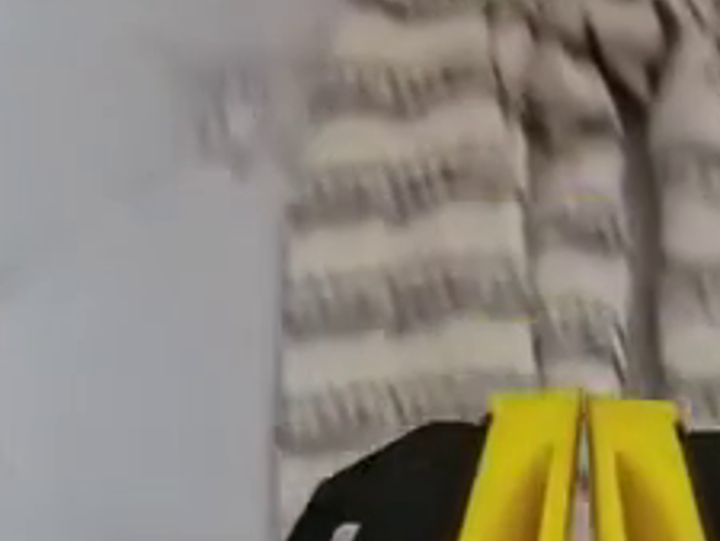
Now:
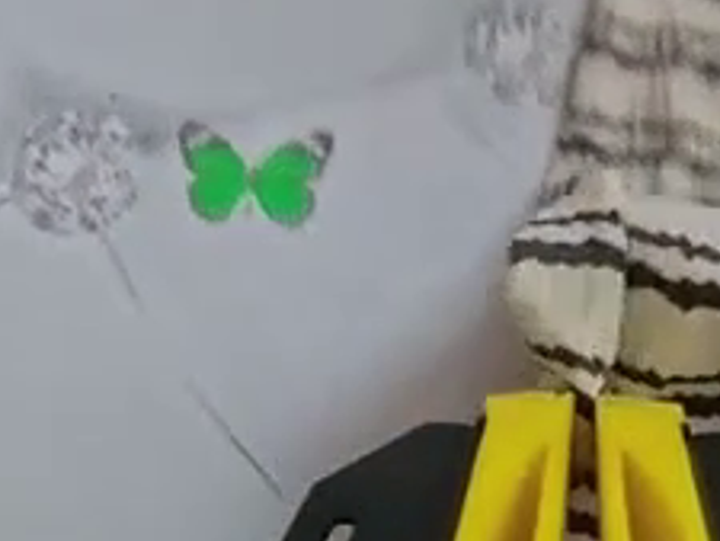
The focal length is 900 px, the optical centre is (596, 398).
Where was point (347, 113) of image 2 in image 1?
out of view
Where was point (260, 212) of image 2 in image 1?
out of view
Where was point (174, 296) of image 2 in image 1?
out of view
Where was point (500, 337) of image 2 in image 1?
out of view
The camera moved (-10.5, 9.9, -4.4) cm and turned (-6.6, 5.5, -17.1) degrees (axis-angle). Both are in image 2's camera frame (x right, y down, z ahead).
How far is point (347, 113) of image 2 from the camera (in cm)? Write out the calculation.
Match in image 1: out of view, so can't triangulate
Depth ≈ 23.0 cm
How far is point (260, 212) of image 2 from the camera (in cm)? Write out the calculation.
Match in image 1: out of view, so can't triangulate
Depth ≈ 22.1 cm
